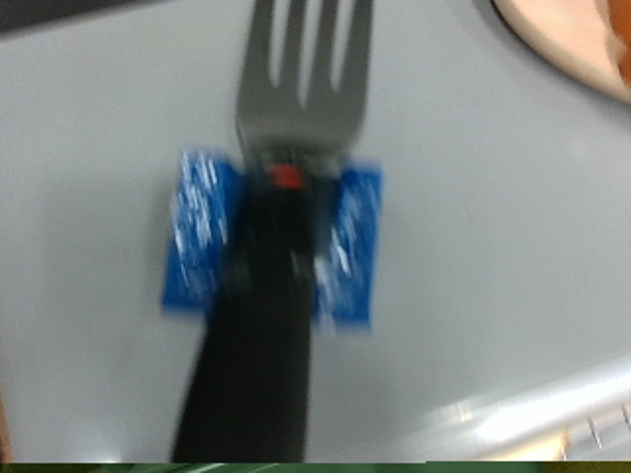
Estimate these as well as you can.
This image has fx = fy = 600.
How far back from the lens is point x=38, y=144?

195 millimetres, roughly.

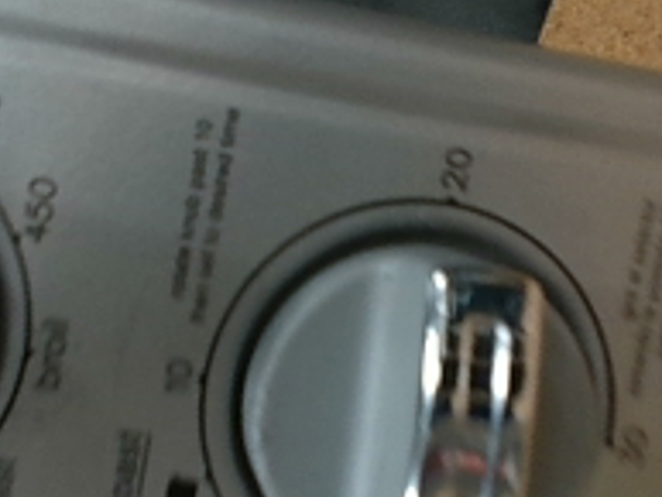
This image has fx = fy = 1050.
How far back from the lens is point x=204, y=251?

104 millimetres, roughly.

